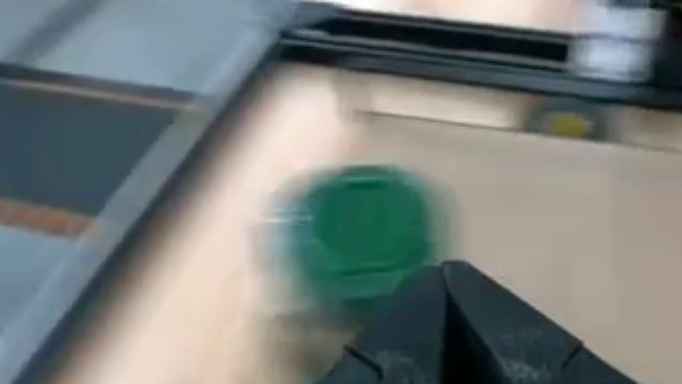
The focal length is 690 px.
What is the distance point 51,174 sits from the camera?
186.1 cm

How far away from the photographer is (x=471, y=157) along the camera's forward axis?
55.2 centimetres

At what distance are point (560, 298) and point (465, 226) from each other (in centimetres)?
8.9

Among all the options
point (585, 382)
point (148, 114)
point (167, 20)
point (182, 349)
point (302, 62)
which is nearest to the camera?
point (585, 382)

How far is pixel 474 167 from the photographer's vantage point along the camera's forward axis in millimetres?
543

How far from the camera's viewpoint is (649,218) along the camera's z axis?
19.04 inches

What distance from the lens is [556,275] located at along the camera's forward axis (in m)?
0.46

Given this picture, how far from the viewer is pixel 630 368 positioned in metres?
0.41

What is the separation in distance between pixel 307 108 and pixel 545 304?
28.6cm

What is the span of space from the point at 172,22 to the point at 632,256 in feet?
7.14

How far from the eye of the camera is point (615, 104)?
567 millimetres

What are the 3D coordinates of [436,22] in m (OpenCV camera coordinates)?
(0.095, -0.170, 0.674)

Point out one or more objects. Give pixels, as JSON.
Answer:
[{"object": "green-lidded jar", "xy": [360, 228]}]

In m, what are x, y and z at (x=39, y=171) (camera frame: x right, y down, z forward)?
(-0.806, -0.055, 1.875)

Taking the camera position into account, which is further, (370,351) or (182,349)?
(182,349)

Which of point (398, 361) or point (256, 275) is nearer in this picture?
point (398, 361)

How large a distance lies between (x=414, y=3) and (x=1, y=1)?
2437 mm

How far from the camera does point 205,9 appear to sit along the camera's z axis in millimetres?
2429
